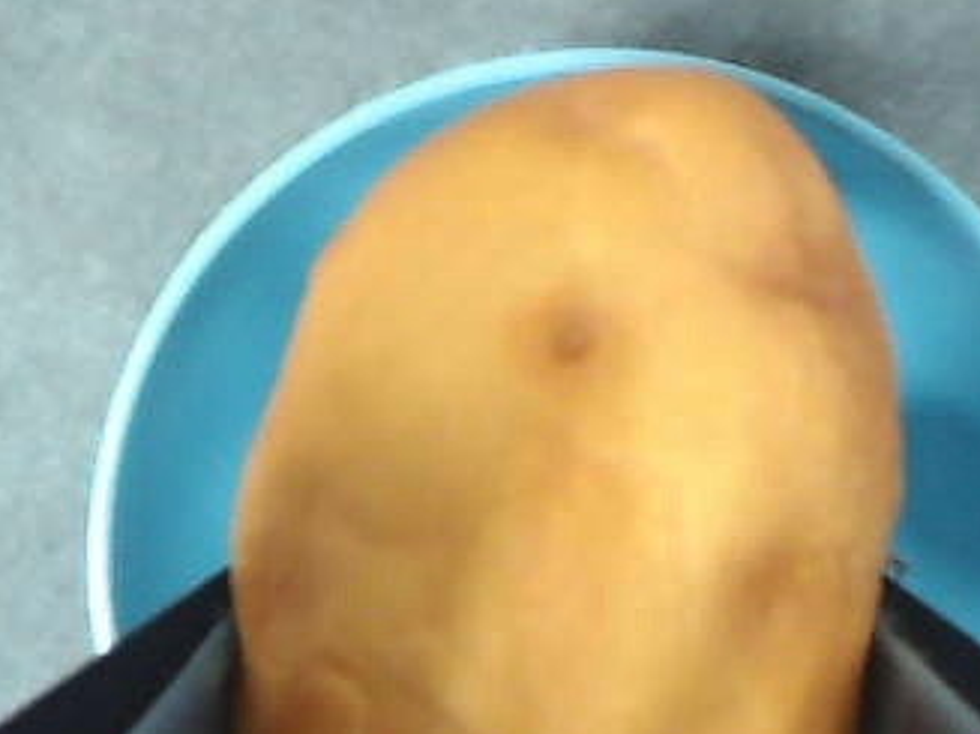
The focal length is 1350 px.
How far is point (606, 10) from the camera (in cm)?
21.1
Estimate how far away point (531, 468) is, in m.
0.093
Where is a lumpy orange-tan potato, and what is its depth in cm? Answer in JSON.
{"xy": [570, 558], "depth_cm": 9.1}
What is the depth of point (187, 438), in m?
0.174
